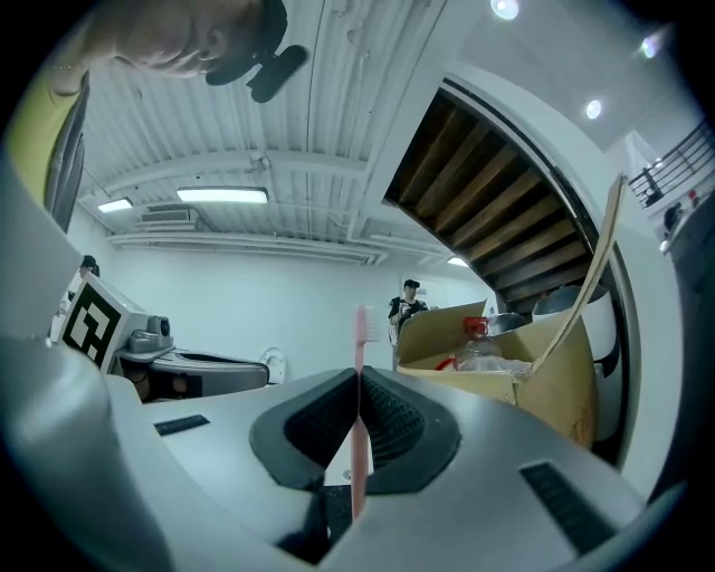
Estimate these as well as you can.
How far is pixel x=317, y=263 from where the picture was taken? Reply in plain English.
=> 2.82 metres or so.
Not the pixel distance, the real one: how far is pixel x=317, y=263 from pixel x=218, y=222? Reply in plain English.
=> Close to 1.89 metres.
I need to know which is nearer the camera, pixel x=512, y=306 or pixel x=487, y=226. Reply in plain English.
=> Closer: pixel x=487, y=226
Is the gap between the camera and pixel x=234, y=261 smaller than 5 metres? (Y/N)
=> Y
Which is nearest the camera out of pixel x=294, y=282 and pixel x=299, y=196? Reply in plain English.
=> It's pixel x=299, y=196.
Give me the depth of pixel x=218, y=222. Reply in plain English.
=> Looks like 2.29 metres.
